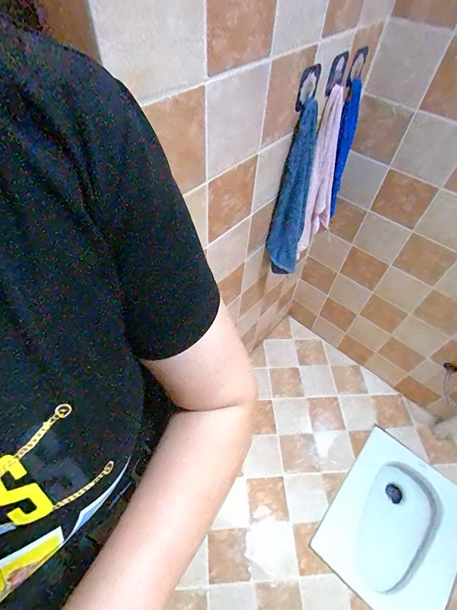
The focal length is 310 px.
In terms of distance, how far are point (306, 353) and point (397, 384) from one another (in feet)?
1.40

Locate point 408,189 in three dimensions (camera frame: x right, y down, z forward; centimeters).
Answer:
(55.7, -35.8, 96.3)

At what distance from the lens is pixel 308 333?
169.1 cm

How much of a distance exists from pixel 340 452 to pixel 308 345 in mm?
509

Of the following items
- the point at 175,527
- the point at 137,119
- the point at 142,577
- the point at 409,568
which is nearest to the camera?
the point at 137,119

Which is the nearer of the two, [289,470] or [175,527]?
[175,527]

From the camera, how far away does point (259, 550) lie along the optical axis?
43.60 inches

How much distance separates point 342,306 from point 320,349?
0.957ft

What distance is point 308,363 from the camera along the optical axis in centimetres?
152.4

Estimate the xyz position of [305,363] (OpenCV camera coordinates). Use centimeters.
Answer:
(37.9, 28.8, 152.9)

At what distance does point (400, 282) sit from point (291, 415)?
0.70 m

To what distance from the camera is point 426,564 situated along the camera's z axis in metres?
1.11

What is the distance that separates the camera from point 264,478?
1.24 metres

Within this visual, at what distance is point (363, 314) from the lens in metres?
1.35

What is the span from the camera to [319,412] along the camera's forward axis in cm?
144.4

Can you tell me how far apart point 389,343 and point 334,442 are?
1.604 feet

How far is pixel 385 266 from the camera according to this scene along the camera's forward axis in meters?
1.16

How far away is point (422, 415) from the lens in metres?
1.38

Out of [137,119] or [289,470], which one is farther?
[289,470]

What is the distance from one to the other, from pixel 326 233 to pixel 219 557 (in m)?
1.26

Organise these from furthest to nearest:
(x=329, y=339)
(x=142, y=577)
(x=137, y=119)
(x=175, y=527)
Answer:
(x=329, y=339) → (x=175, y=527) → (x=142, y=577) → (x=137, y=119)

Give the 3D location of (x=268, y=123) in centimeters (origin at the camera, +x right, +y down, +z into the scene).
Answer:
(7.8, -35.7, 61.2)
